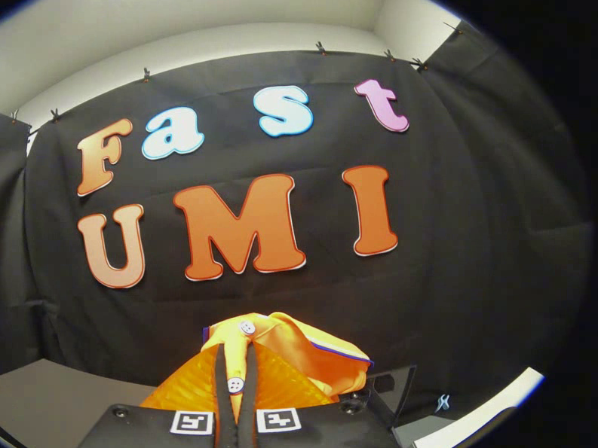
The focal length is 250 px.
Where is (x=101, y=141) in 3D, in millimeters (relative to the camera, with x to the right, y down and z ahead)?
(-796, -442, 746)

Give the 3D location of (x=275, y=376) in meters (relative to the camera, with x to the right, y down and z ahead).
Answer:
(-0.006, 0.079, 0.093)

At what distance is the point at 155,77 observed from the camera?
2.666 ft

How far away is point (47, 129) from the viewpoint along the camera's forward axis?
68.0cm

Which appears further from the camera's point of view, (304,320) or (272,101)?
(272,101)

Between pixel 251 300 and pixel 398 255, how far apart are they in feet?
1.62

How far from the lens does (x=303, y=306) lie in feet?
2.33

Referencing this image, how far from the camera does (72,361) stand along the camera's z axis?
55.5 centimetres

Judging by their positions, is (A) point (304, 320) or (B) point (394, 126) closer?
(A) point (304, 320)

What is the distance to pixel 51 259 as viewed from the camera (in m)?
0.63

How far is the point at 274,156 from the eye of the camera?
0.77m

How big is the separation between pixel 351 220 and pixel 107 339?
1.04m

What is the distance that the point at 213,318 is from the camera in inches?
26.88

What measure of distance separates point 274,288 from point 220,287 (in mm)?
164

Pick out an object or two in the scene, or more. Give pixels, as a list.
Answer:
- table (48, 407)

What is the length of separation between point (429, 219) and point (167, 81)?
122.2cm

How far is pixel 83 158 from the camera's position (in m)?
0.72

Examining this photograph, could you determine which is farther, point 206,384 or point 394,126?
point 394,126
